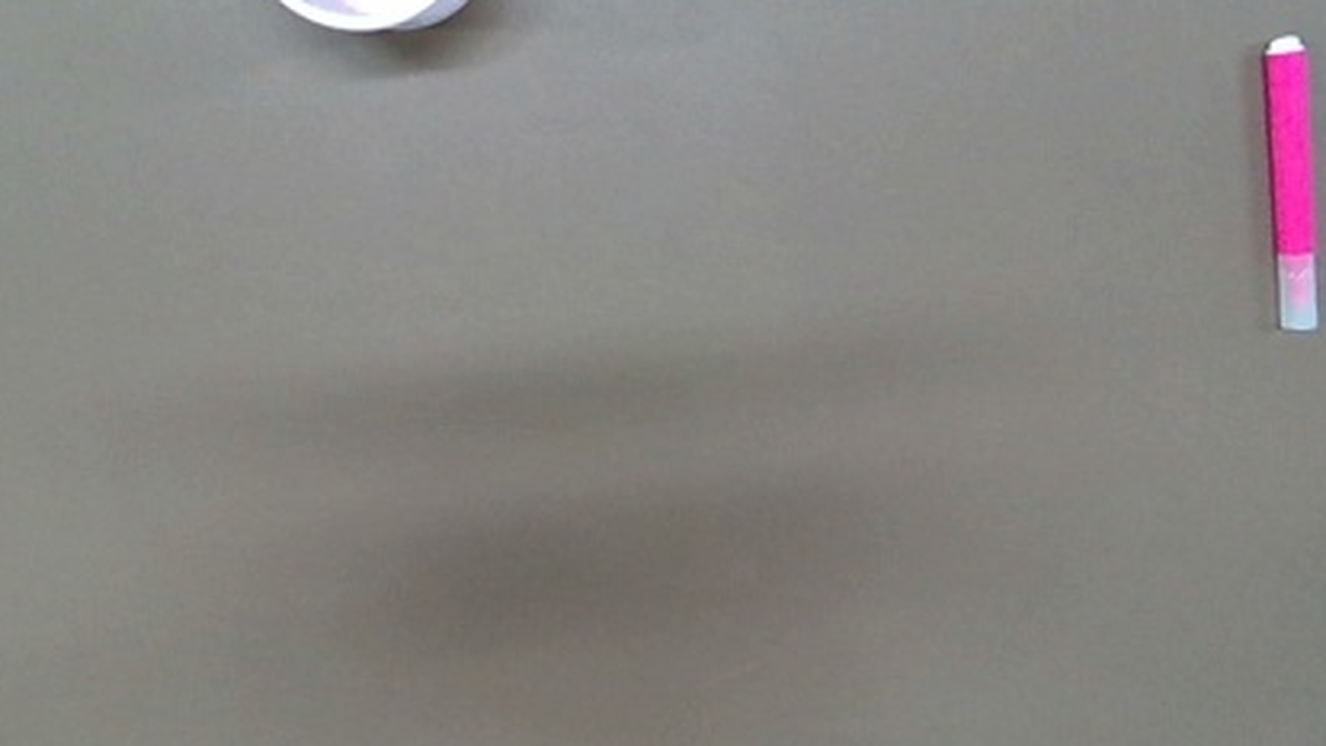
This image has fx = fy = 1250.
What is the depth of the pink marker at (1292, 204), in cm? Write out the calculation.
Physical size ≈ 13.2 cm
Edge pixels: (1285, 36), (1298, 327)
Size in pixels = sqrt((1298 - 1285)^2 + (327 - 36)^2) = 291 px
Distance = focal length * physical size / size in pixels = 1250 * 13.2 / 291 = 56.7 cm
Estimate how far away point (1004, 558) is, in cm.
59.5
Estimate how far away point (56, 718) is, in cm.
61.2
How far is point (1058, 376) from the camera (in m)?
0.576
